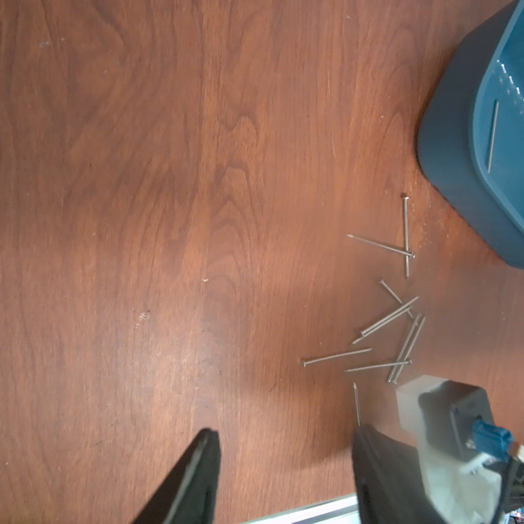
what's the side-to-side gap from the fingers to the nail at 355,237
5.6 cm to the right
How deep is the nail at 355,237 relative to the fingertips, in the gripper's pointing direction?
17.6 cm
